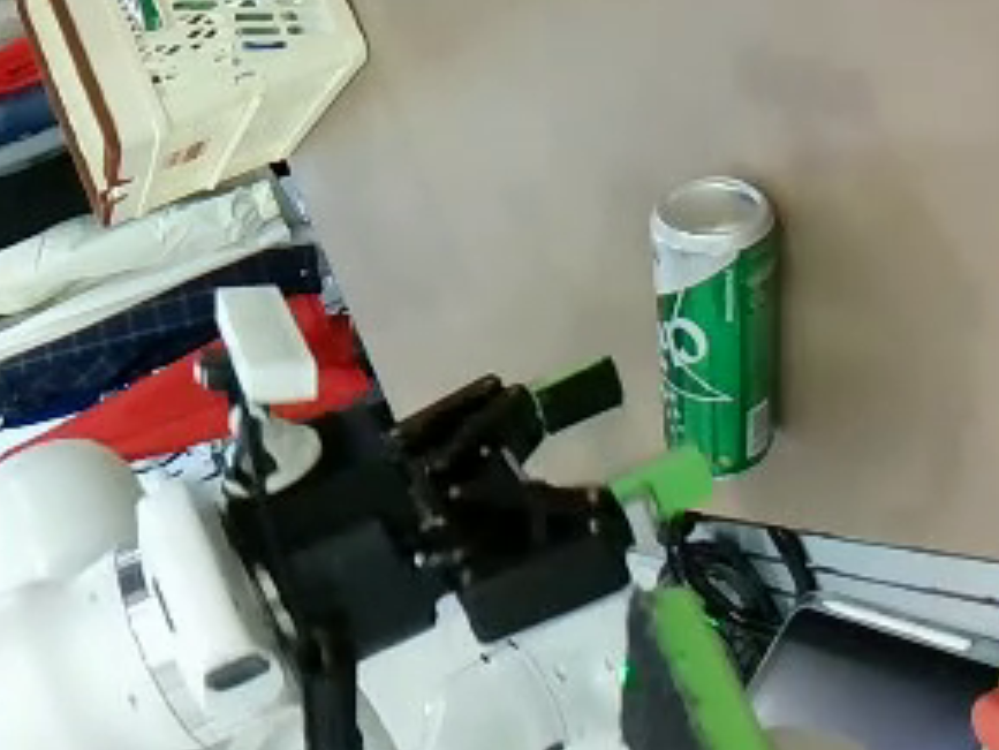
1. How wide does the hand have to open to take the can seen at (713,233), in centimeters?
I'd put it at 5.1 centimeters.
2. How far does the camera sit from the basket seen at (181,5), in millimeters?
It's 880 millimeters away.
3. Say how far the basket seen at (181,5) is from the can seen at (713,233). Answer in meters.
Approximately 0.502 meters.
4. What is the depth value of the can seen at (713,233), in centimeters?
Around 48.8 centimeters.
